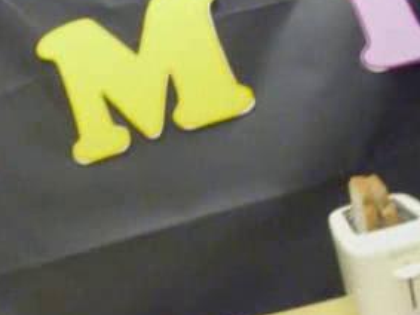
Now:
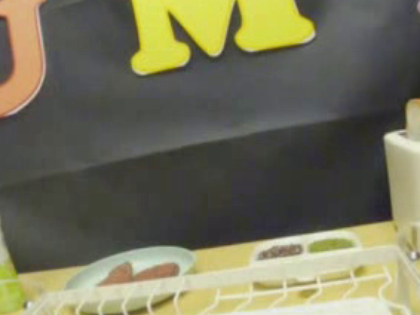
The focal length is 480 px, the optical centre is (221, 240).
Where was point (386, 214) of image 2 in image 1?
[341, 291]
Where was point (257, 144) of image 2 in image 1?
[207, 225]
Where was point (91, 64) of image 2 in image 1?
[34, 155]
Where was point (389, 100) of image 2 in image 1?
[339, 166]
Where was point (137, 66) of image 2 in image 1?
[79, 155]
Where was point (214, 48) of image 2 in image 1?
[153, 129]
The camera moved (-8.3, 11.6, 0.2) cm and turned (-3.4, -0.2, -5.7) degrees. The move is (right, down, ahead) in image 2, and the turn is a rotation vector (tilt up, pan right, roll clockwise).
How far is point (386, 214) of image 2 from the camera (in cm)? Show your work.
Same point in image 1: (341, 291)
Lens distortion: too large to triangulate
Depth by eye ~ 87.9 cm
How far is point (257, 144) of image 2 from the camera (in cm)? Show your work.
Same point in image 1: (207, 225)
Lens distortion: too large to triangulate
Depth by eye ~ 85.8 cm
